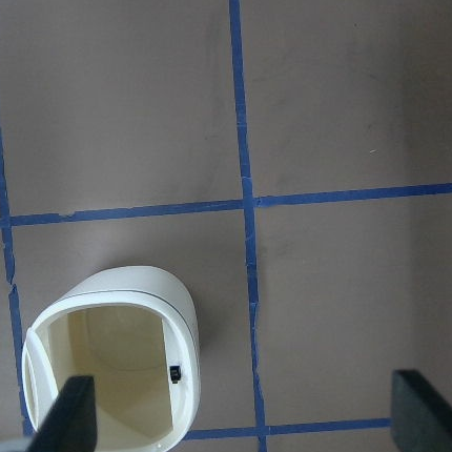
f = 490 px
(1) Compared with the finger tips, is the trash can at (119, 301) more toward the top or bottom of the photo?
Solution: top
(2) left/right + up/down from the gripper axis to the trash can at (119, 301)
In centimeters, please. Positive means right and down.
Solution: -7.5, 2.9
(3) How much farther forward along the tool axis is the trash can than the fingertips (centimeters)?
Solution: 19.6
